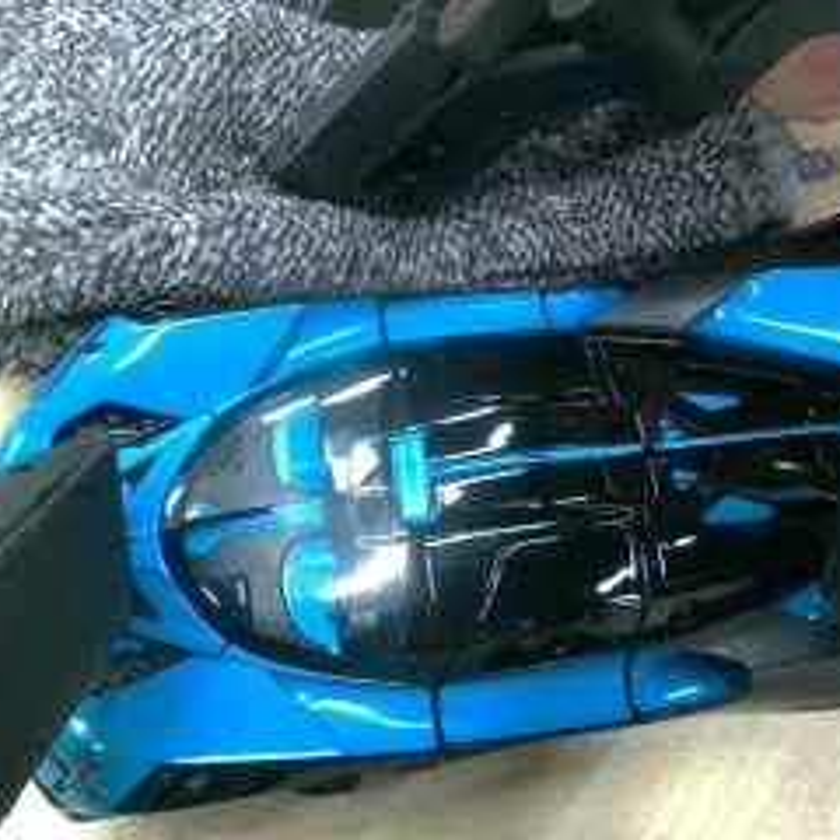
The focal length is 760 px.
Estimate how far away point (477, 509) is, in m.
0.094
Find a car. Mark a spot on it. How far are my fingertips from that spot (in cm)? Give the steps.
Where the fingertips would meet: pixel (467, 470), depth ≈ 11.4 cm
Car: pixel (481, 495), depth ≈ 9.4 cm
Ahead = object depth − fingertip depth = 9.4 − 11.4 = -2.0 cm
Right of the fingertips ≈ 0.0 cm
Down from the fingertips ≈ 0.2 cm
Straight-line distance = √(ahead² + right² + down²) = √((-2.0)² + 0.0² + 0.2²) = 2.0 cm
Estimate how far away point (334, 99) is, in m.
0.109
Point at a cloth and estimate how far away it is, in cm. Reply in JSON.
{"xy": [106, 208], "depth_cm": 11.2}
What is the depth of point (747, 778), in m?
0.112
